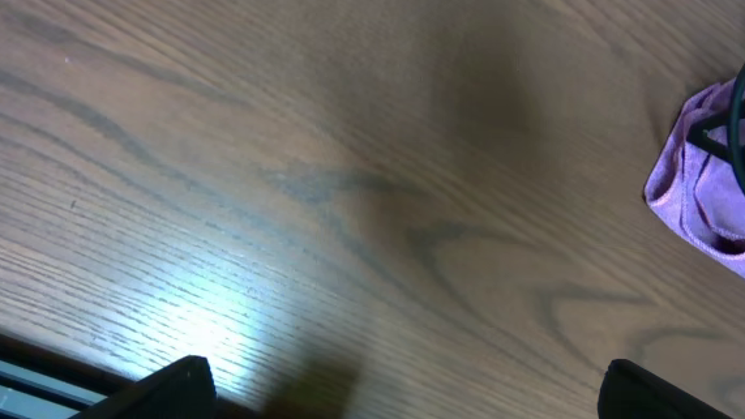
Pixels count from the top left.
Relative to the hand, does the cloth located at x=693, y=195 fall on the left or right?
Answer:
right
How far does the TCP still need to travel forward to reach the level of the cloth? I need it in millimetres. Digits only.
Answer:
269
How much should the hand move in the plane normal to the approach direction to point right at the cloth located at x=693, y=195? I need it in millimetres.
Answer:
right by 252; down by 61
